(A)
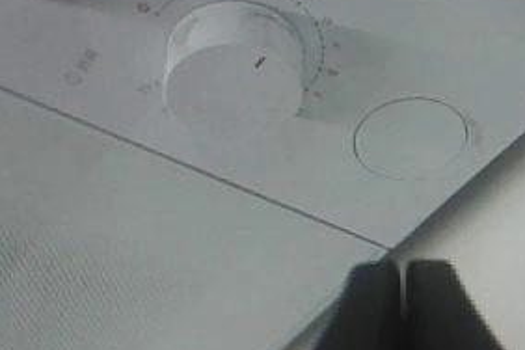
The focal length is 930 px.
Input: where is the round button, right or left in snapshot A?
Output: Right
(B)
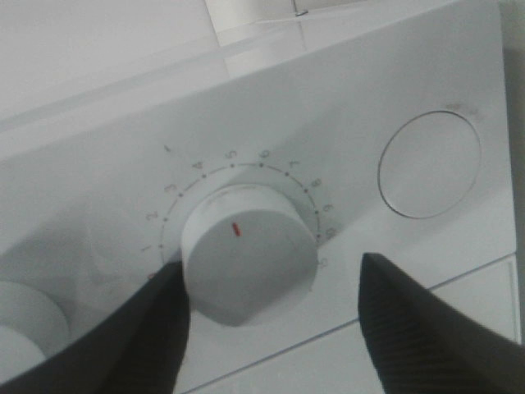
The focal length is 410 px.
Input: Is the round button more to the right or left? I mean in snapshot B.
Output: Right
